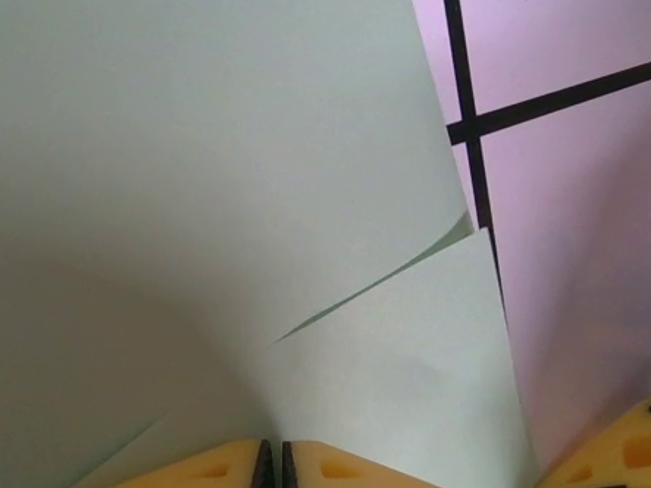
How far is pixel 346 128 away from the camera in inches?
3.79

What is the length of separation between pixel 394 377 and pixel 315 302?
0.077ft

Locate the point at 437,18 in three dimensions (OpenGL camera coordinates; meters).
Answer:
(0.019, 0.040, -0.105)

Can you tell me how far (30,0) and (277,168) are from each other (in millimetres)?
40

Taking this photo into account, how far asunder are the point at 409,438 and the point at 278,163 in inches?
2.29

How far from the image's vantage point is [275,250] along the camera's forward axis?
0.091m

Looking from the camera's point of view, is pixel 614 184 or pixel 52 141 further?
pixel 614 184

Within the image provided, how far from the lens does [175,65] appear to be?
0.260 feet

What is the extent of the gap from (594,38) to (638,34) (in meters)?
0.016

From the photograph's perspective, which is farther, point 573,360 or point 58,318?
point 573,360

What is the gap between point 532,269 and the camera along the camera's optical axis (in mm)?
126

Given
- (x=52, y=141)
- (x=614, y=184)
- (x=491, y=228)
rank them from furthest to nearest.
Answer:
1. (x=614, y=184)
2. (x=491, y=228)
3. (x=52, y=141)

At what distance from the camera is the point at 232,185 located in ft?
0.282

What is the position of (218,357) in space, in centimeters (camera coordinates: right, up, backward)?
(-1.6, -1.7, -8.7)

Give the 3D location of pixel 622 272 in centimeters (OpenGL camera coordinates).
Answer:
(7.0, -0.7, -14.5)

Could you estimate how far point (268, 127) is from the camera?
0.088 meters

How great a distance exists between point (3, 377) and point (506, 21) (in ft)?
0.347

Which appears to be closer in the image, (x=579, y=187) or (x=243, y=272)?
(x=243, y=272)

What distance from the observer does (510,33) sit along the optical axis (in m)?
0.116

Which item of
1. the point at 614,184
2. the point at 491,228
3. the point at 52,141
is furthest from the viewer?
the point at 614,184

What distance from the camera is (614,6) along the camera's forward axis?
133mm

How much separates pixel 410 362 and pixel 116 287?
57mm

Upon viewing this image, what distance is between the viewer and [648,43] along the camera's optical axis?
141 mm
